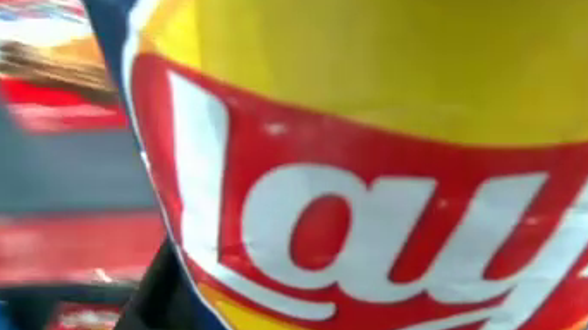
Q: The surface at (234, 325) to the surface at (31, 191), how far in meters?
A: 0.319 meters
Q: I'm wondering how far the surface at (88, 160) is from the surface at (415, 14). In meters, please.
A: 0.344 meters
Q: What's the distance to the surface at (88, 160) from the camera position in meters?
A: 0.356 meters
